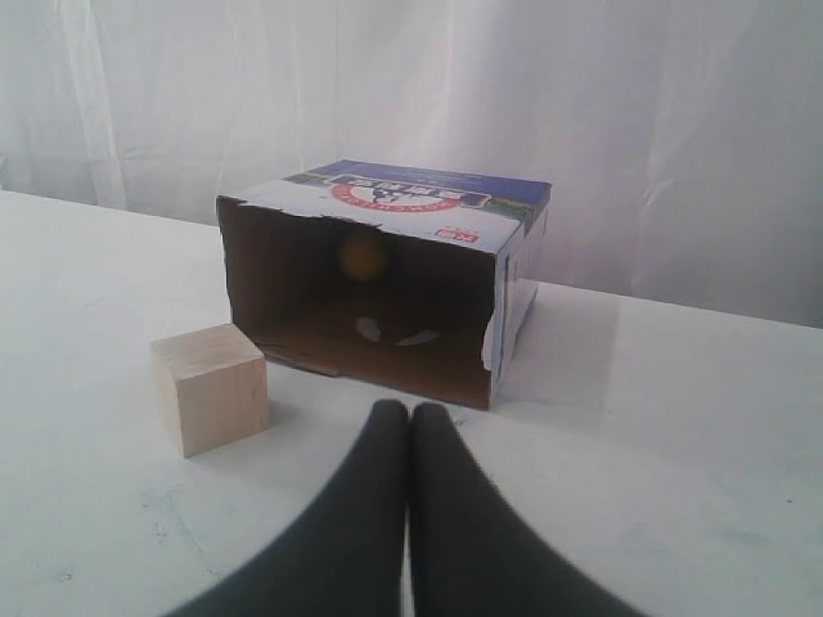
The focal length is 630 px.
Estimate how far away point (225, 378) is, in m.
0.422
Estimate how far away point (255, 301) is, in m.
0.566
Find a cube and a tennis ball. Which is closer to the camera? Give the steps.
Cube: at (210, 372), depth ≈ 41.4 cm
Tennis ball: at (361, 256), depth ≈ 66.6 cm
Compare the depths: 41.4 < 66.6
Closer: cube
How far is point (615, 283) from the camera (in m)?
0.767
